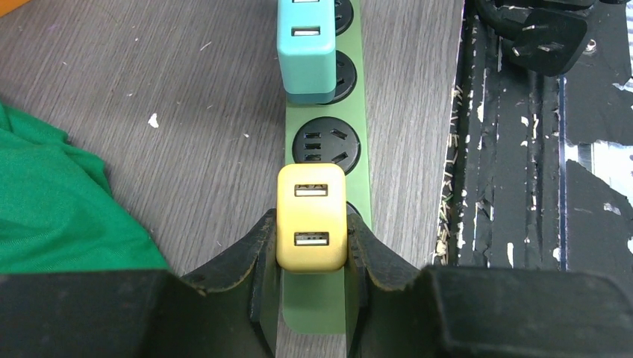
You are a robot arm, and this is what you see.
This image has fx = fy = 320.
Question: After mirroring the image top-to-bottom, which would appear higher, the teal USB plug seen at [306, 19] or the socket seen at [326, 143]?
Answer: the socket

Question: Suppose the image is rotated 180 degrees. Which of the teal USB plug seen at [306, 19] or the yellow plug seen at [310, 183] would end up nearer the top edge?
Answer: the yellow plug

